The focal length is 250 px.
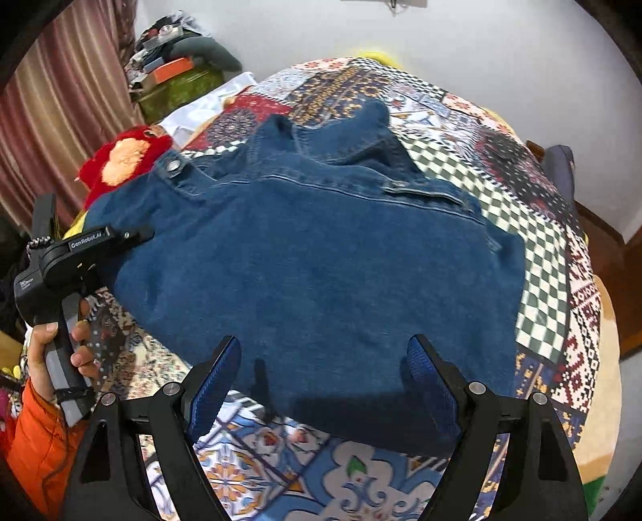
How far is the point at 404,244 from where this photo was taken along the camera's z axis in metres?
0.184

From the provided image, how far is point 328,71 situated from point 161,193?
0.496 metres

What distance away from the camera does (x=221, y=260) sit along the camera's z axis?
19.6cm

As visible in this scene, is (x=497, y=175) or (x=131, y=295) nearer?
(x=131, y=295)

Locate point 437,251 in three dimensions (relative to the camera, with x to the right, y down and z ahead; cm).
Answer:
(8.9, -1.4, 17.6)

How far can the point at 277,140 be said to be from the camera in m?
0.279

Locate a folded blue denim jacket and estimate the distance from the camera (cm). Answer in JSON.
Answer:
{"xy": [321, 261], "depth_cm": 19.0}

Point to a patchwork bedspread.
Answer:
(558, 281)

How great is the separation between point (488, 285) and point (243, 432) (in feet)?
0.719

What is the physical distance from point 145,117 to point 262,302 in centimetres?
182.1

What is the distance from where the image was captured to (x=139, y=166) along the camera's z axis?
0.438m

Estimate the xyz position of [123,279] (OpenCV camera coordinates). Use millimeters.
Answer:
(-207, 11, 193)

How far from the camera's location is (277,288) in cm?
18.3

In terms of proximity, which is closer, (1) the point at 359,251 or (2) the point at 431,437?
(2) the point at 431,437

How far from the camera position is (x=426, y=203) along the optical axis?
0.189 m

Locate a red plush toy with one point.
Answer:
[124,156]

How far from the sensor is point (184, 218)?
0.735 feet

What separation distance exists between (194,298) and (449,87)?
1.414m

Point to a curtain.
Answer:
(60, 120)

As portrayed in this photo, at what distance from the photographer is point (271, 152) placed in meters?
0.273
